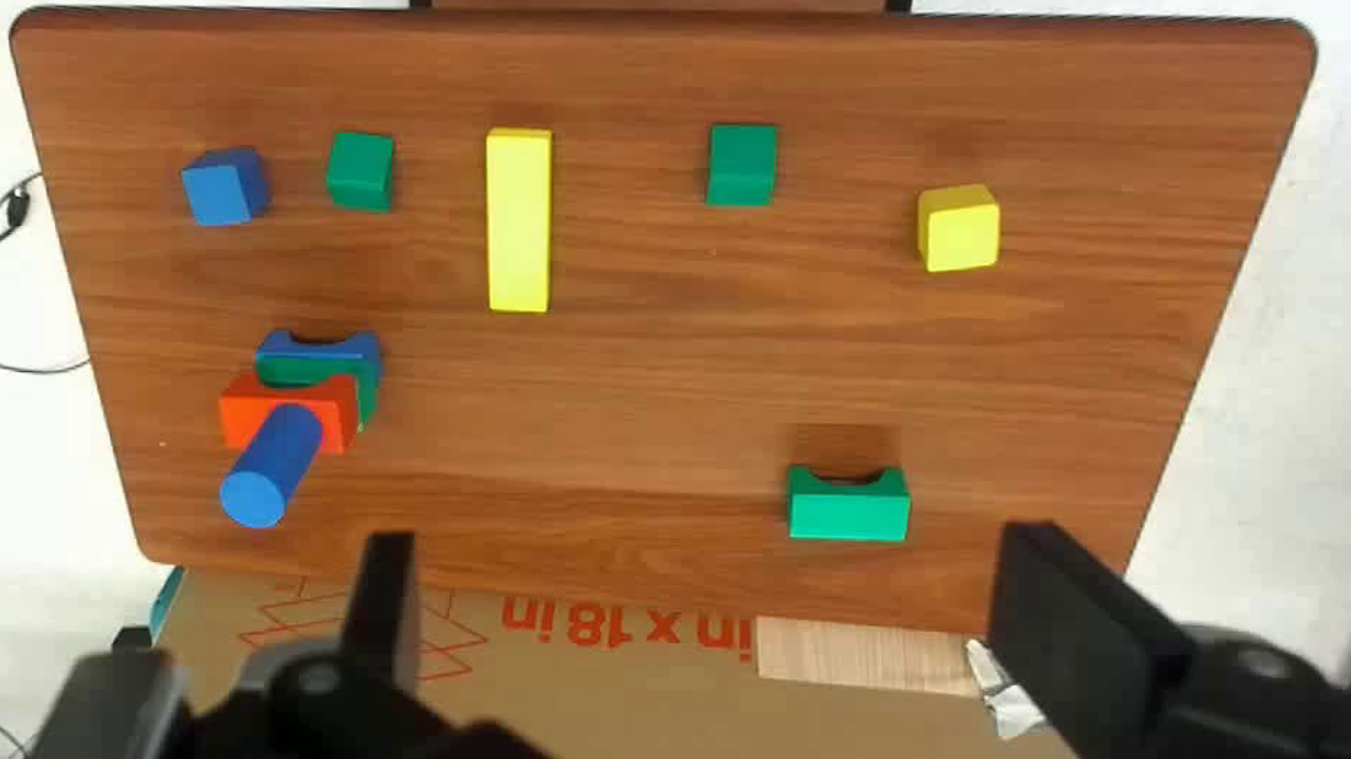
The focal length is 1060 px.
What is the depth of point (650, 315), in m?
0.547
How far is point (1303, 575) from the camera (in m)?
1.404
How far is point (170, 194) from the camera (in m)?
0.552
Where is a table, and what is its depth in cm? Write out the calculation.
Position in the image: (647, 390)
Edge pixels: (57, 222), (1222, 316)
Size in pixels = sqrt((1222 - 57)^2 + (316 - 222)^2) = 1169 px
True size: about 58.8 cm
Distance = focal length * true size / size in pixels = 1060 * 58.8 / 1169 = 53.3 cm
